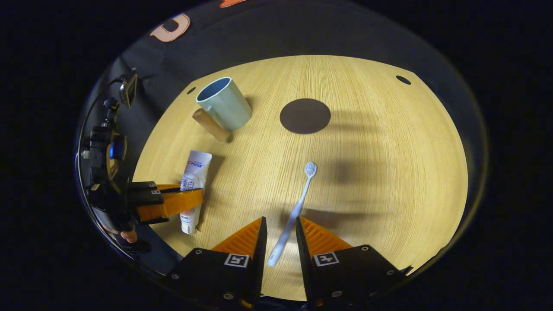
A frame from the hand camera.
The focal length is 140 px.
(1) How far is the spot at [188, 220] from me, looking through this camera?
[a] 16.4cm [b] 3.6cm [c] 9.9cm [d] 5.9cm
Solution: [a] 16.4cm
(2) Is the spot at [227, 64] or the spot at [272, 112] the nearer one?
[a] the spot at [227, 64] [b] the spot at [272, 112]
Solution: [b] the spot at [272, 112]
(3) Can you tell how far the spot at [211, 201] is from the camera?
[a] 37.8cm [b] 11.0cm [c] 20.4cm
Solution: [c] 20.4cm
